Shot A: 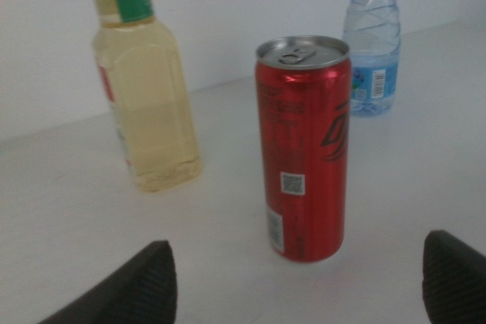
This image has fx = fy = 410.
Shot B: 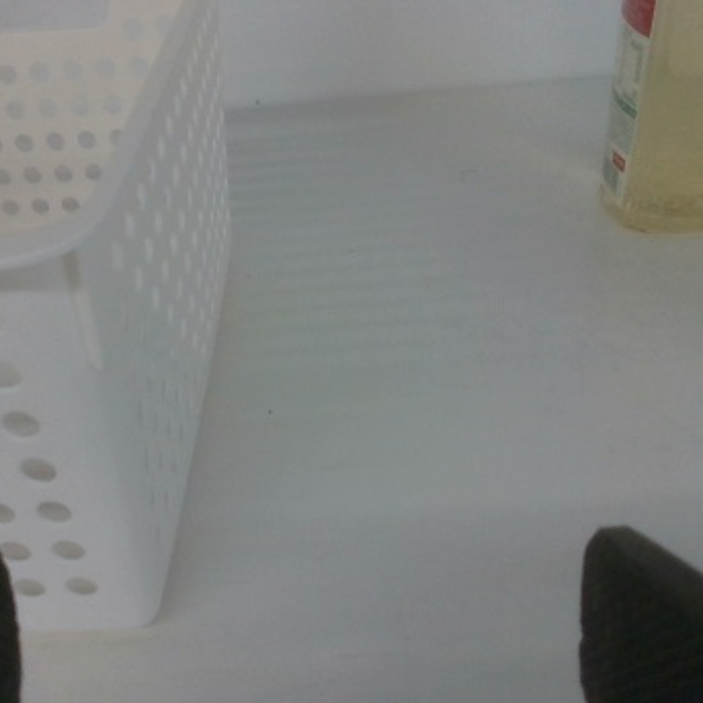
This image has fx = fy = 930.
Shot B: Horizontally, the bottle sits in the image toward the right.
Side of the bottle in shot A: left.
